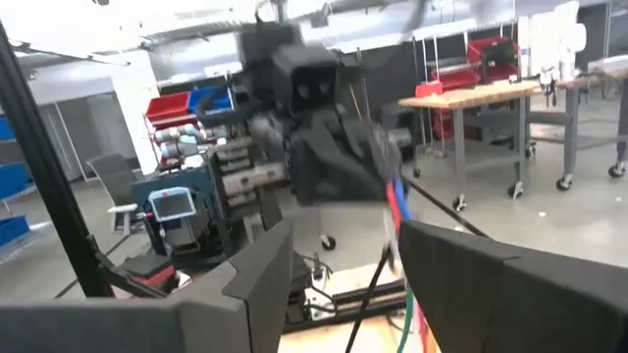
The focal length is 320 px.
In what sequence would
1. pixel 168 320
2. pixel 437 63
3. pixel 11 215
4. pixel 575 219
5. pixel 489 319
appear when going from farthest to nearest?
pixel 437 63
pixel 11 215
pixel 575 219
pixel 489 319
pixel 168 320

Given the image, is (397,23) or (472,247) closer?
(472,247)

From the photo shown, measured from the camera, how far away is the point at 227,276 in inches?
2.60

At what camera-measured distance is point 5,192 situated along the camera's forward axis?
3256mm

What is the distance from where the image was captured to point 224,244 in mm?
2674

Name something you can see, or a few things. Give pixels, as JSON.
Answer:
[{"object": "wires", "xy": [398, 221]}]

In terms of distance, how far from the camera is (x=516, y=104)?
9.597 feet

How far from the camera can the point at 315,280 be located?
78.8 cm

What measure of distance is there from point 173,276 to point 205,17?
389.1cm

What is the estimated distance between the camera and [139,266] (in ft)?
7.456

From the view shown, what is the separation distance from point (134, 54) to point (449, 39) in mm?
4704

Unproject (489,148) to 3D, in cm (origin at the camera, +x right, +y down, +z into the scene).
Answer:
(183.2, -31.5, 332.1)

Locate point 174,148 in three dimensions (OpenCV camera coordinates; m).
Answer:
(-1.085, -0.230, 2.428)

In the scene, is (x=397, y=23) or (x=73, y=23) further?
(x=397, y=23)

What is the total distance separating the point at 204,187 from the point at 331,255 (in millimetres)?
1139

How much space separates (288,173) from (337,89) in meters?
0.081

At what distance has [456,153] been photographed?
2.954 m

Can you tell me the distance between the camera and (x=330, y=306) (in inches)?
27.13
